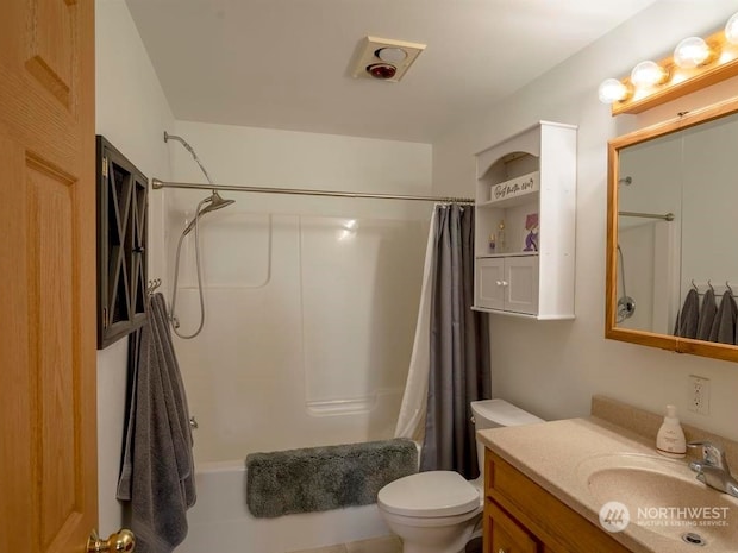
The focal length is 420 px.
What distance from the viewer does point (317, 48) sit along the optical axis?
1.79 meters

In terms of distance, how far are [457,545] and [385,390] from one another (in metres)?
1.34

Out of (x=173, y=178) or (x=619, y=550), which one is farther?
(x=173, y=178)

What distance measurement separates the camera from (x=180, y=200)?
271 cm

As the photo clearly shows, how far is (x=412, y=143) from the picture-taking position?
3.15m

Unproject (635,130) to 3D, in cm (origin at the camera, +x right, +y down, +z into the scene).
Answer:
(98, -54, 155)

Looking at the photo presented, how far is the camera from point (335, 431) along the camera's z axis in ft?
9.80

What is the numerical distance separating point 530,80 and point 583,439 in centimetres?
165

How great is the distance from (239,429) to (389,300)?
1.36m

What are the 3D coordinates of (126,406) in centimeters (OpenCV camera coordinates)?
(-91, 49, 159)

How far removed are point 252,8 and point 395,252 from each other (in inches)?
75.0

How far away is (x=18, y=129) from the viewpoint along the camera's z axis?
0.55 metres

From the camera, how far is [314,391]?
298 centimetres

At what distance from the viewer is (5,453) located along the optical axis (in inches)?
20.0

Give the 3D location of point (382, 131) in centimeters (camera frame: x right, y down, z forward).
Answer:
(9, -100, 290)

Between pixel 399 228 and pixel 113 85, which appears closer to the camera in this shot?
pixel 113 85

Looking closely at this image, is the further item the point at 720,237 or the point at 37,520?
the point at 720,237

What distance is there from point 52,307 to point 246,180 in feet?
7.58

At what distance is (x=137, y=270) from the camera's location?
1.61m

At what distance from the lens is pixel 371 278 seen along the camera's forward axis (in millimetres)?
3105

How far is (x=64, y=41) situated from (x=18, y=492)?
27.4 inches

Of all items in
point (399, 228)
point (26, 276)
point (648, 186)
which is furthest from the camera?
point (399, 228)

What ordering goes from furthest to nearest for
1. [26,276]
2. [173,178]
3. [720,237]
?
[173,178], [720,237], [26,276]
